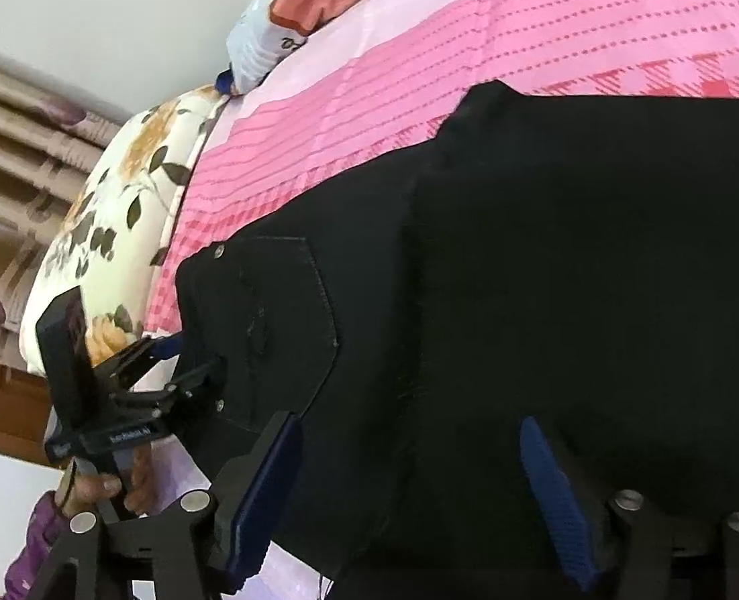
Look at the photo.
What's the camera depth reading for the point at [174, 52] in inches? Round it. 28 in.
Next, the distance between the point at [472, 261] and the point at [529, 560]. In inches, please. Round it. 4 in.
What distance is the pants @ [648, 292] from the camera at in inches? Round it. 4 in.
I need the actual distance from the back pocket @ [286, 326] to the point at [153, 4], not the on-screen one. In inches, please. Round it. 32 in.
